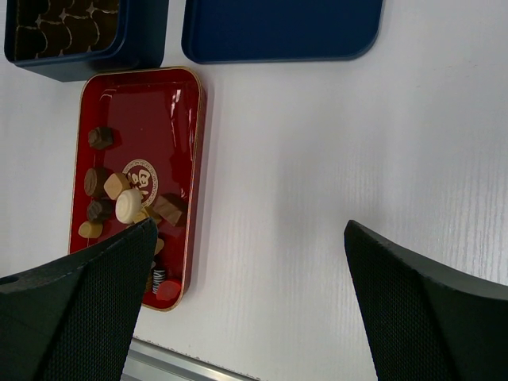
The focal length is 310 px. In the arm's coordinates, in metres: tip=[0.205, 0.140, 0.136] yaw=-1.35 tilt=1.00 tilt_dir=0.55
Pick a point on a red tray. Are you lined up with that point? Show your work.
Red tray: pixel (152, 109)
Spot straight below the gripper: (317, 218)
Offset right in the picture ≈ -0.177 m
Offset up in the picture ≈ 0.112 m
Picture right, in the arm's axes = (cos(yaw), sin(yaw)) = (cos(-1.35), sin(-1.35)) = (0.219, -0.976)
Picture up, in the arm's axes = (-sin(yaw), cos(yaw)) = (0.976, 0.219)
Move = offset right × picture right + offset up × picture up = -0.177 × (0.219, -0.976) + 0.112 × (0.976, 0.219) = (0.071, 0.197) m
Goal = tip + move = (0.205, 0.140) + (0.071, 0.197) = (0.276, 0.337) m
Distance to move = √(0.071² + 0.197²) = 0.209 m
Lined up (within 0.02 m)? 0.209 ≥ 0.02, so no
